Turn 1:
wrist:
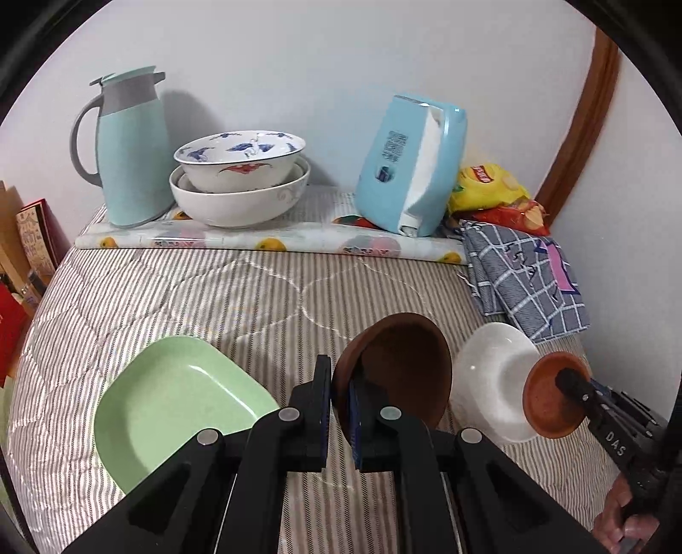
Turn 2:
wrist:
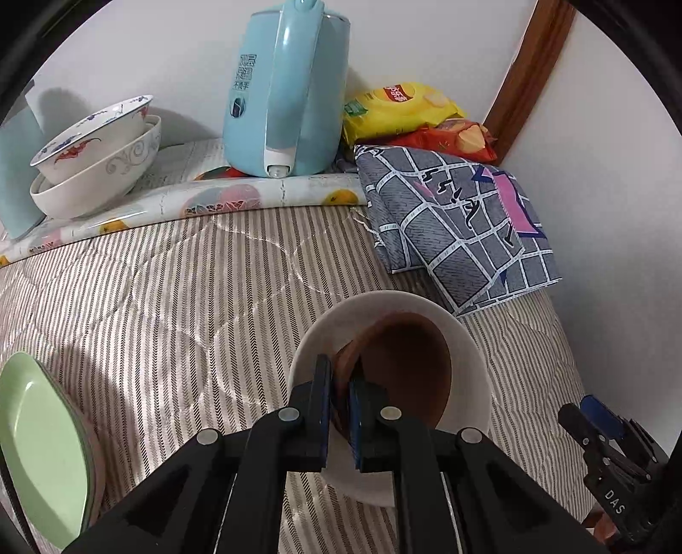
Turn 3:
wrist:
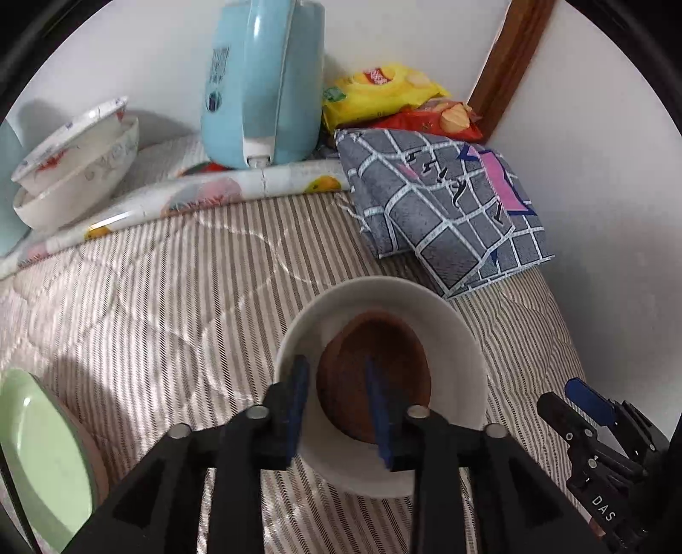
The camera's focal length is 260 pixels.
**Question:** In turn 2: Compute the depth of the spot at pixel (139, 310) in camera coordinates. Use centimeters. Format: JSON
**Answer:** {"value_cm": 17.1}

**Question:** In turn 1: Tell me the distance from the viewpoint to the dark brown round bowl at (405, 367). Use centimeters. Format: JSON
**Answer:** {"value_cm": 13.1}

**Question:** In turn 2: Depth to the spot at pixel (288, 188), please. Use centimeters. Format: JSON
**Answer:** {"value_cm": 23.5}

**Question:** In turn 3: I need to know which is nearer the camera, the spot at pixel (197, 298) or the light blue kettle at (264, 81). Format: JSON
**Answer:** {"value": "light blue kettle at (264, 81)"}

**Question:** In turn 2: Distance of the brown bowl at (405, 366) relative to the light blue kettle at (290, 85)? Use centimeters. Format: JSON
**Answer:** {"value_cm": 20.1}

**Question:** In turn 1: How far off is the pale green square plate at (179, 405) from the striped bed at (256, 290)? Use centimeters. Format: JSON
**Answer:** {"value_cm": 14.7}

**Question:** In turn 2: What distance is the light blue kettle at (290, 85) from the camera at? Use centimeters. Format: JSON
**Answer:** {"value_cm": 14.2}

